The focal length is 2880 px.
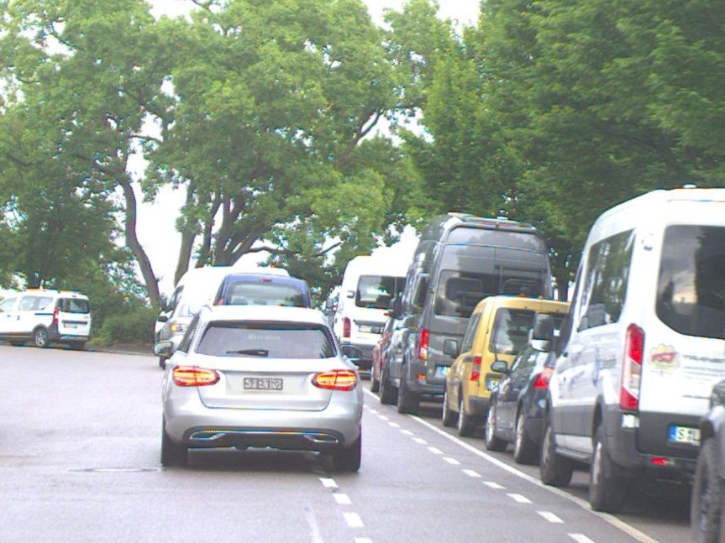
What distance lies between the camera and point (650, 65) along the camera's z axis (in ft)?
80.6

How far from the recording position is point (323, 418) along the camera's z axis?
24.3 meters

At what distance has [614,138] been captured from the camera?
31.0 metres

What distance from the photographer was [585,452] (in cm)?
2512

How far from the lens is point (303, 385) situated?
24320 mm

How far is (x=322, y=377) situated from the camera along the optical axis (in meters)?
24.4

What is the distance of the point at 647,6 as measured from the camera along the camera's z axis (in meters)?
23.9

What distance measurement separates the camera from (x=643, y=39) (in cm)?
2490

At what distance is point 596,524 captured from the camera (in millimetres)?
21049
